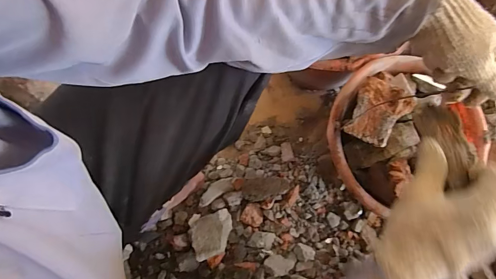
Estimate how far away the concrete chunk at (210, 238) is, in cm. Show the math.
Opposite edges: (191, 243), (232, 228)
True size ≈ 7.7 cm
Size in pixels = √((232 − 191)² + (243 − 228)²) = 44 px
Focal length ≈ 350 px
Distance from the camera = focal length × true size / size in pixels = 350 × 7.7 / 44 = 61.2 cm
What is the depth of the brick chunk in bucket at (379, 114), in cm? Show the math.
Opposite edges: (402, 74), (369, 144)
True size ≈ 10.8 cm
Size in pixels = √((402 − 369)² + (144 − 74)²) = 77 px
Distance from the camera = focal length × true size / size in pixels = 350 × 10.8 / 77 = 49.1 cm
